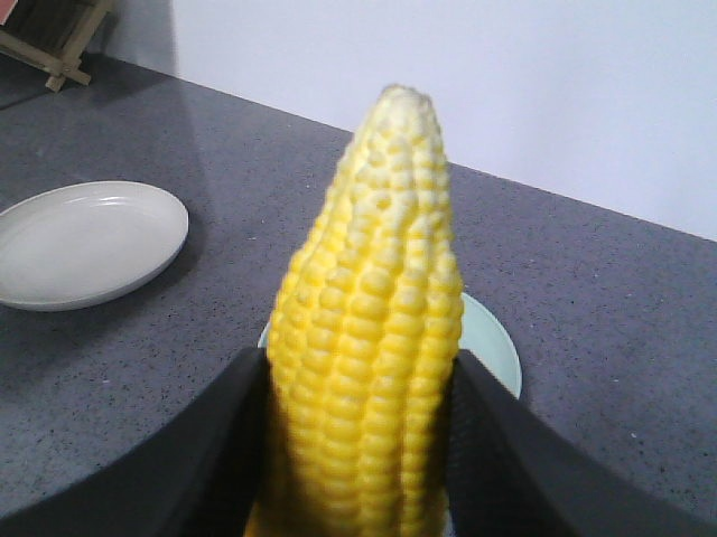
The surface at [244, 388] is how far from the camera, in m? 0.096
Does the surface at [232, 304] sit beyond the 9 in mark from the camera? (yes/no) yes
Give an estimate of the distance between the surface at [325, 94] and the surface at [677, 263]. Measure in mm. 493
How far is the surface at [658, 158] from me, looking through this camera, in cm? 59.1
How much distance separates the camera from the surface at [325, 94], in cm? 79.2
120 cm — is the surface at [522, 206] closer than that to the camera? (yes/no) yes
